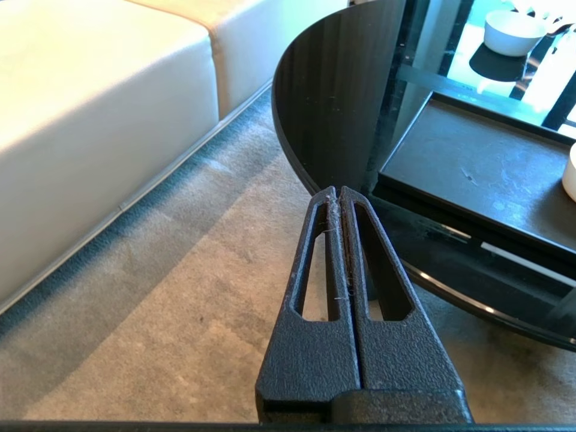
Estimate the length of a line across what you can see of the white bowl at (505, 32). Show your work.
Real size ≈ 10.9 cm
Edge pixels: (484, 29), (541, 38)
Apparent size = √((541 − 484)² + (38 − 29)²) = 58 px
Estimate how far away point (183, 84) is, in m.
0.896
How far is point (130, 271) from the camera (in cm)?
93.9
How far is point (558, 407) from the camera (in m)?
0.777
